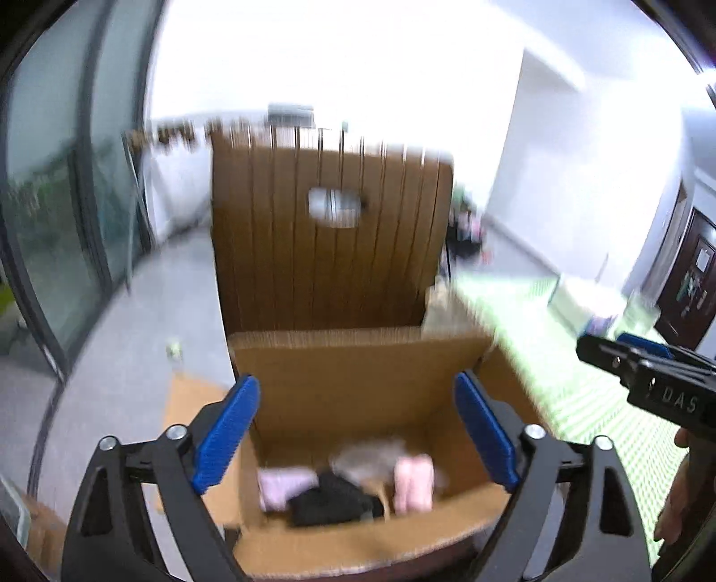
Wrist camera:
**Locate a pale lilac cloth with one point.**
(284, 486)

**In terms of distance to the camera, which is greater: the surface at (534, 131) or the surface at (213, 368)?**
the surface at (534, 131)

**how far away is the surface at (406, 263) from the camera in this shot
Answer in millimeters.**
456 mm

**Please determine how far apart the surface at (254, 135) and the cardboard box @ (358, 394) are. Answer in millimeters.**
382 mm

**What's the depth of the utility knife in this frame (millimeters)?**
This image doesn't seem to have a utility knife in it.

